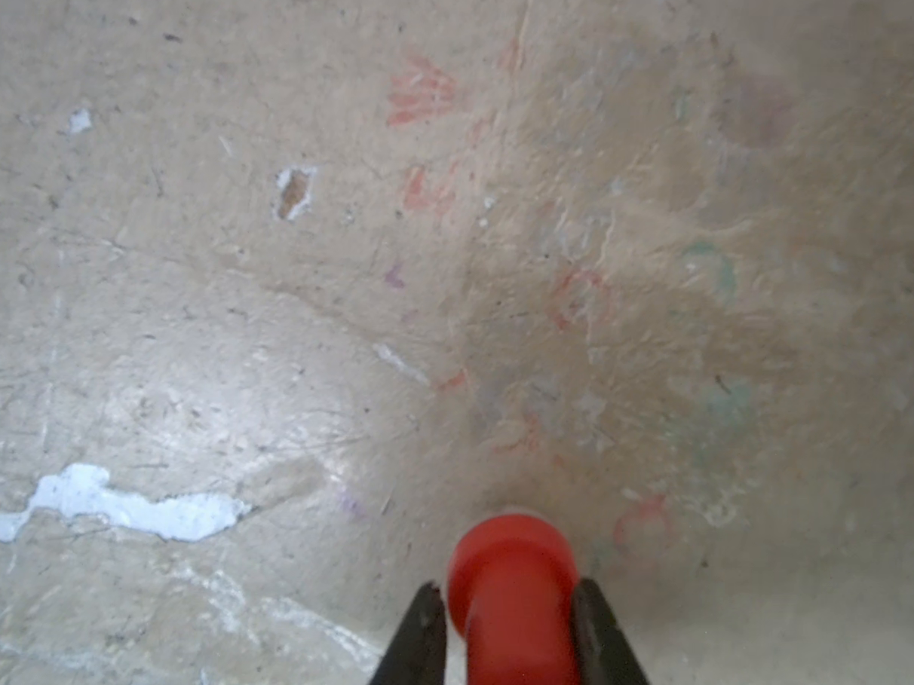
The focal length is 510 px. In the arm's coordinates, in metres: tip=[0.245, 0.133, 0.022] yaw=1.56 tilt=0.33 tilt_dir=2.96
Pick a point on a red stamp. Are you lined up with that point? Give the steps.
Red stamp: pixel (511, 622)
Going straight down, the gripper lands at: (507, 611)
Gap right in the image ~ 0.000 m
Gap up in the image ~ 0.007 m (as if seen from straight overhead; perspective puts the point's pixel below the landing spot)
Image right, in the arm's axes = (cos(yaw), sin(yaw)) = (cos(1.56), sin(1.56)) = (0.011, 1.000)
Image up, in the arm's axes = (-sin(yaw), cos(yaw)) = (-1.000, 0.011)
Move = gap right * image right + gap up * image up = 0.000 * (0.011, 1.000) + 0.007 * (-1.000, 0.011) = (-0.007, 0.000) m
New position = tip + move = (0.245, 0.133) + (-0.007, 0.000) = (0.238, 0.133) m
Distance to move = sqrt((-0.007)**2 + 0.000**2) = 0.007 m
Lined up (within 0.02 m)? 0.007 < 0.02, so yes
